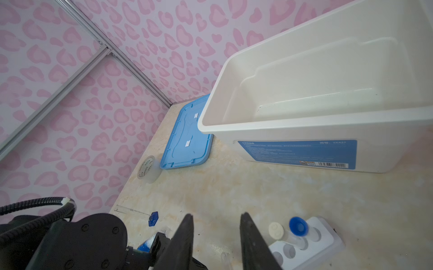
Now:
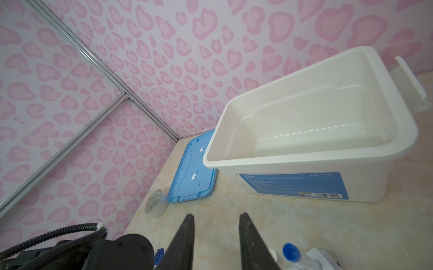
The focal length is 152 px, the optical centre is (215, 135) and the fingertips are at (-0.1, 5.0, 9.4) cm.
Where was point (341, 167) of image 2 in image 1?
[359, 133]
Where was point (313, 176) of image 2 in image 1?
[323, 144]
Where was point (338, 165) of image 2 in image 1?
[356, 131]
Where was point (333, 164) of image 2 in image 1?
[350, 129]
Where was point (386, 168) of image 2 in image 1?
[416, 135]
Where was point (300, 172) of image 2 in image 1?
[308, 139]
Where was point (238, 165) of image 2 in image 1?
[237, 130]
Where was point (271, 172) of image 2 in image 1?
[274, 139]
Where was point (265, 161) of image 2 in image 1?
[271, 126]
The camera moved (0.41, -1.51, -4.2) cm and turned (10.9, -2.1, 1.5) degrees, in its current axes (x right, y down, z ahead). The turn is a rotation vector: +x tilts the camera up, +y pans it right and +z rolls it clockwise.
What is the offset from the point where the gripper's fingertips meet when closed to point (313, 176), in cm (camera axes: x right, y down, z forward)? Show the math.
Match in image 1: (323, 144)
Lens distortion: small
Corrected for the turn = (323, 144) rotated by (-10.9, 2.1, -1.5) degrees = (336, 171)
Disparity in x = 336 − 313 = 23 px
Pixels from centre = 336 − 215 = 121 px
Depth = (focal length × move right − pixels from centre × move ahead) ÷ disparity = (152 × 0.41 − 121 × (-4.2)) ÷ 23 = (62.32 − (-508.2)) ÷ 23 = 570.52 ÷ 23 = 24.8 cm
Right of the camera ≈ 16.1 cm
Down from the camera ≈ 6.4 cm
From the fingertips = (right, down, depth) − fingertips = (16.1, 6.4, 24.8) − (-0.1, 5.0, 9.4) = (16.2, 1.4, 15.4) cm
Between the fingers? no
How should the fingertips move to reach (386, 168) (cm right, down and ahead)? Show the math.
Match in image 1: (416, 135)
Lens distortion: small
Corrected for the turn = (416, 135) rotated by (-10.9, 2.1, -1.5) degrees = (436, 159)
Disparity in x = 436 − 386 = 50 px
Pixels from centre = 436 − 215 = 221 px
Depth = (focal length × move right − pixels from centre × move ahead) ÷ disparity = (152 × 0.41 − 221 × (-4.2)) ÷ 50 = (62.32 − (-928.2)) ÷ 50 = 990.52 ÷ 50 = 19.8 cm
Right of the camera ≈ 22.5 cm
Down from the camera ≈ 4.0 cm
From the fingertips = (right, down, depth) − fingertips = (22.5, 4.0, 19.8) − (-0.1, 5.0, 9.4) = (22.6, -1.0, 10.4) cm
Between the fingers? no
